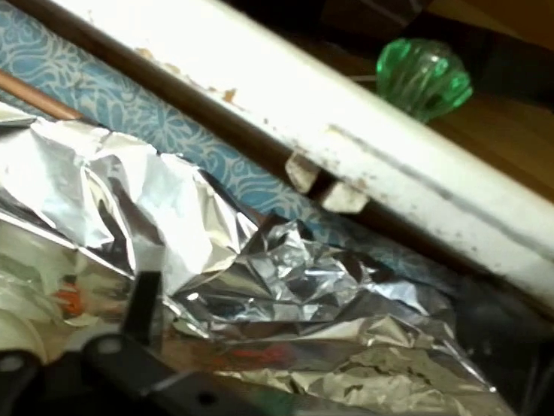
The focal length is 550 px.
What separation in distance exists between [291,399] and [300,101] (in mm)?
130

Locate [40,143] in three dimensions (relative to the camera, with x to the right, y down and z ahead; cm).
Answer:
(-9.7, -2.7, 21.9)

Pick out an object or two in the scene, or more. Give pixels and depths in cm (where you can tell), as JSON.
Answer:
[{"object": "open drawer", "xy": [201, 56]}, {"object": "thin orange-brown stick", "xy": [16, 86], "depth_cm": 22.6}]

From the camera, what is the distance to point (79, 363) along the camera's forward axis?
107 millimetres

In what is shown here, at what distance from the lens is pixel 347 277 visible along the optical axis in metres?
0.213

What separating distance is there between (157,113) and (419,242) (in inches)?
4.71

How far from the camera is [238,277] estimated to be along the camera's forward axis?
211 mm

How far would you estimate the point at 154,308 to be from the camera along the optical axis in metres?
0.132

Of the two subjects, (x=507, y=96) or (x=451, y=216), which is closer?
(x=451, y=216)

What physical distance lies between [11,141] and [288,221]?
0.119 meters

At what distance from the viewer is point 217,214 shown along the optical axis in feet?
0.728

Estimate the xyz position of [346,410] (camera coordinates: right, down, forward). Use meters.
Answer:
(0.028, 0.083, 0.228)

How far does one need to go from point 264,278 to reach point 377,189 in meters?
0.073

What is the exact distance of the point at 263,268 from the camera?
21.3cm

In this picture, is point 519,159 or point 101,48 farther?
point 519,159

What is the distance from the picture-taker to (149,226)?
0.221m

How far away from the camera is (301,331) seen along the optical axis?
20.9 cm

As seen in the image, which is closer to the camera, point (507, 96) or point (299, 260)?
point (299, 260)
